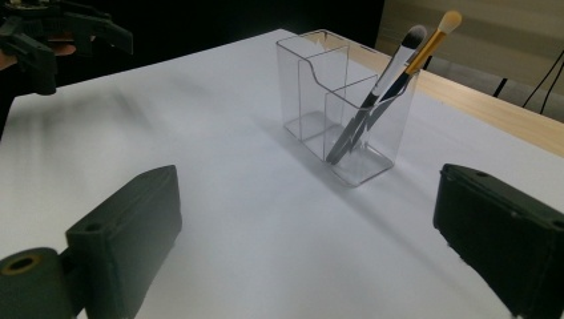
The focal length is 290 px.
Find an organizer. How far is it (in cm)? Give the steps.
Pixel: (330, 68)
Edge pixels: (281, 92), (404, 126)
Apparent size = √((404 − 281)² + (126 − 92)²) = 128 px
Real size ≈ 13.0 cm
Distance from the camera = focal length × real size ÷ apparent size = 290 × 13.0 ÷ 128 = 29.5 cm
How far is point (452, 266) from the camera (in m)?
0.20
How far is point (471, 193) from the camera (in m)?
0.08
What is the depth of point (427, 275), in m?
0.20
